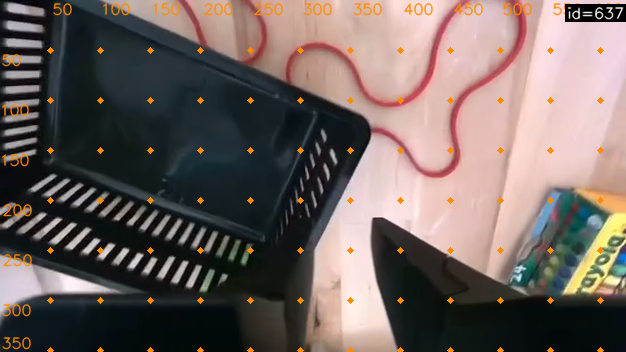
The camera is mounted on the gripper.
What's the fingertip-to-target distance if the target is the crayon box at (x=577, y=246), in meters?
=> 0.139
